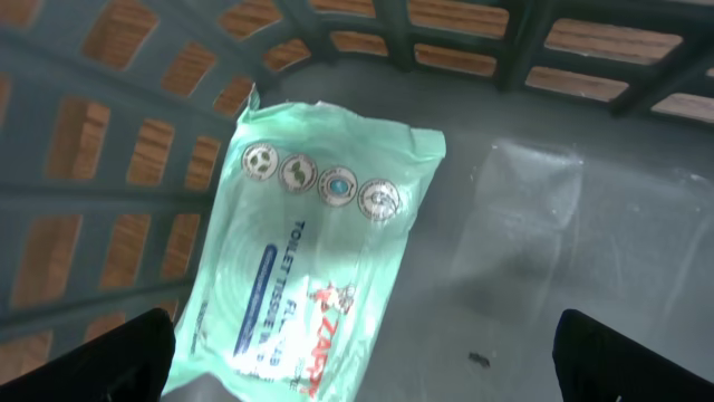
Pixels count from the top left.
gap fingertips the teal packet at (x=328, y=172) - 60mm.
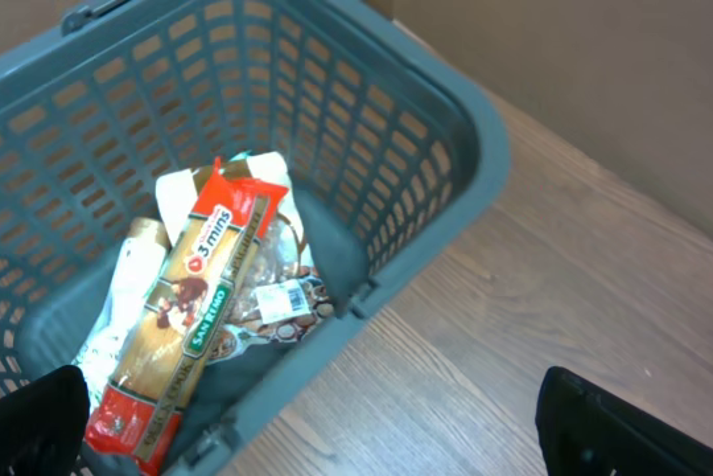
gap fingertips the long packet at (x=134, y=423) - 351mm.
